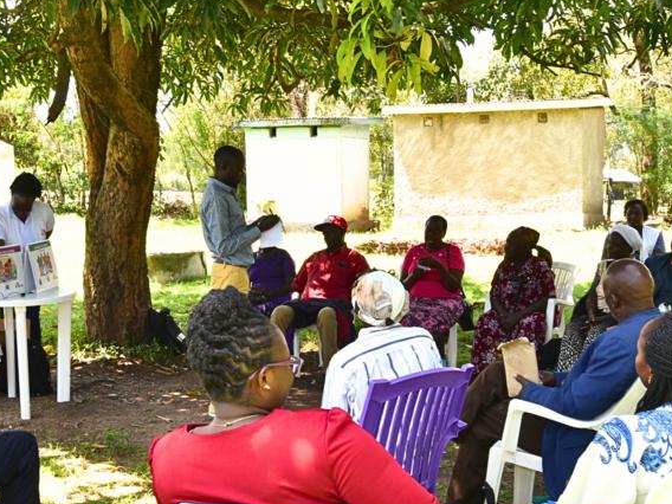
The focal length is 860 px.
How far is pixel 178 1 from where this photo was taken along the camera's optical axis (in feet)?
15.2

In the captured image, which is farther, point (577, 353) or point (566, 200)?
point (566, 200)

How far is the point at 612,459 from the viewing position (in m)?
2.54

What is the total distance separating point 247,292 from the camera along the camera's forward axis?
6908 millimetres

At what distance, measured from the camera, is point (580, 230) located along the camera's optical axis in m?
18.8

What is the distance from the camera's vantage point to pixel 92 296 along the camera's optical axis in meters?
7.89

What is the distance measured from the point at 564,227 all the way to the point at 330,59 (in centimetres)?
1260

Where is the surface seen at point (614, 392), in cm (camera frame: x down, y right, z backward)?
(57, 112, -356)

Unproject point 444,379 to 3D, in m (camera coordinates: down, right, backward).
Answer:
(0.50, 0.42, -3.41)

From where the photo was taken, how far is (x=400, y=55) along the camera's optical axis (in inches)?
158

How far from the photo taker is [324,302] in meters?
6.88

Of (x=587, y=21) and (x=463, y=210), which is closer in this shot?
(x=587, y=21)

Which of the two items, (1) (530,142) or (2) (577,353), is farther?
(1) (530,142)

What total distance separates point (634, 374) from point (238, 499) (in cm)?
201

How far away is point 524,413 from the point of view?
4.09 metres

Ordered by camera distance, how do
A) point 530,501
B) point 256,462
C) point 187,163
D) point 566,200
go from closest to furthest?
point 256,462, point 530,501, point 566,200, point 187,163

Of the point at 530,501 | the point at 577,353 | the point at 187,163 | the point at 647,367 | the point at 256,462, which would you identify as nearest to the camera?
the point at 256,462

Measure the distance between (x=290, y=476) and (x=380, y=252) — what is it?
15.2 meters

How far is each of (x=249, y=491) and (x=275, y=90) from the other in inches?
269

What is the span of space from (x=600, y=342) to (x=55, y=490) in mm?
3045

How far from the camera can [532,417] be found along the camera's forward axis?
408 centimetres

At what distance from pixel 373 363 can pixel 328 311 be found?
3039 mm

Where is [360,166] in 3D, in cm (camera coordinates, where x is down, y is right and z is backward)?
(-215, 59, -2171)
